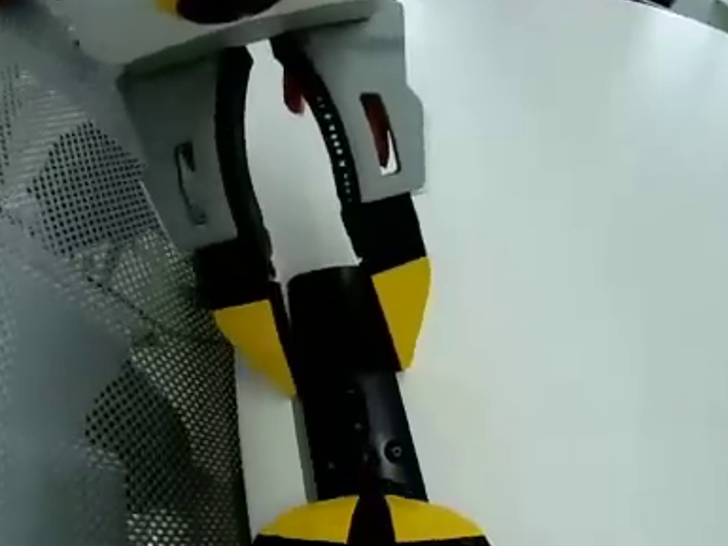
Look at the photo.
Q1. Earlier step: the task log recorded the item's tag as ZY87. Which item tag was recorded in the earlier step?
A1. Tag ZY87

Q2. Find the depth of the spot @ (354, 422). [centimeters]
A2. 13.8

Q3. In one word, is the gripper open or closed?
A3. Closed

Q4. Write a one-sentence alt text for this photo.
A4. A gripper with yellow and black tips around a long black object over a white surface, beside a grey mesh.

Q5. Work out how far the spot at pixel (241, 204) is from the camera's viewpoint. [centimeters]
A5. 12.5

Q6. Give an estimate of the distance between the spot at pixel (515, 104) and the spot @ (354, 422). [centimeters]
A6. 26.6

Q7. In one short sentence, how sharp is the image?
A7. The image is somewhat soft and blurry, with little fine detail.

